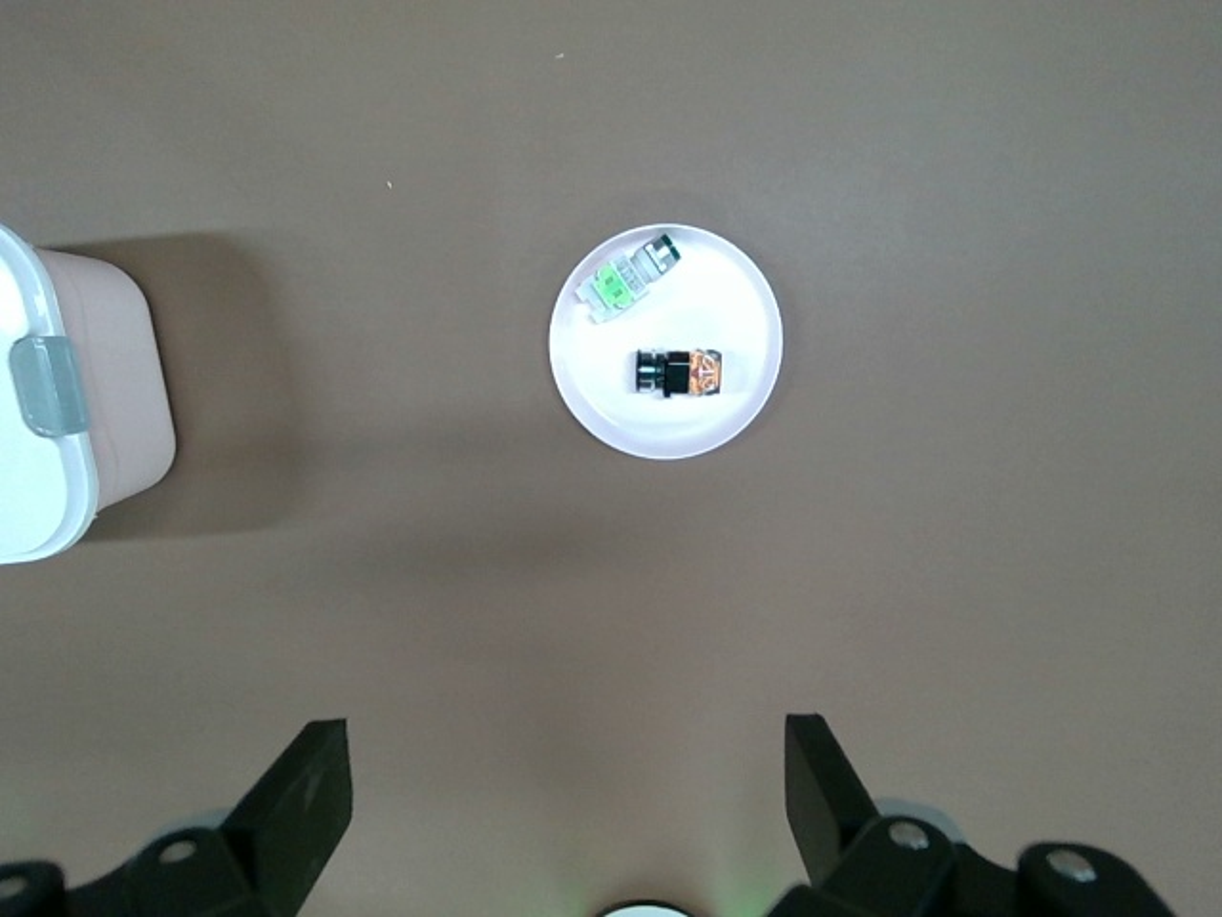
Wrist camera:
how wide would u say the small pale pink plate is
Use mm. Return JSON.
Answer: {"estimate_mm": 186}
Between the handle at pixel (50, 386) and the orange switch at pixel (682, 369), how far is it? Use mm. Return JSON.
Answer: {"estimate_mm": 437}
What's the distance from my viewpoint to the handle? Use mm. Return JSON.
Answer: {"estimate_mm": 479}
